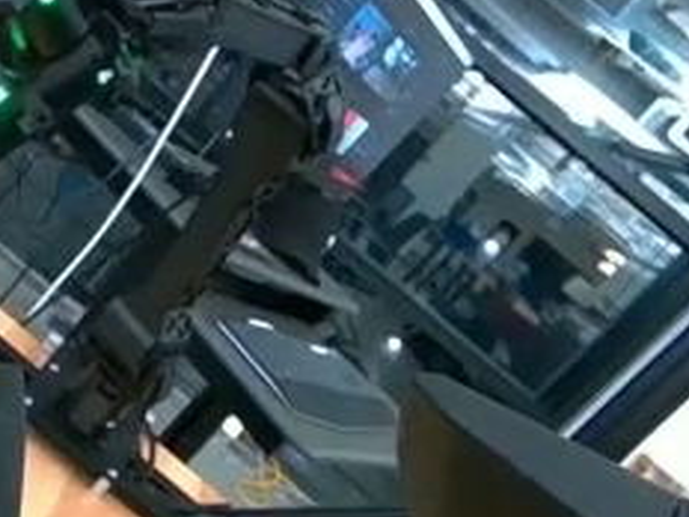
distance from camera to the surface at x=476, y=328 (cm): 368
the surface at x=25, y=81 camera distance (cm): 53
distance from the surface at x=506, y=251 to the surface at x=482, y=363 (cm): 42
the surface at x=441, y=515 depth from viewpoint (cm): 10
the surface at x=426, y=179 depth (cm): 358
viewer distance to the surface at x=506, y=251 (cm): 365
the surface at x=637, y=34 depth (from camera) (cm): 357
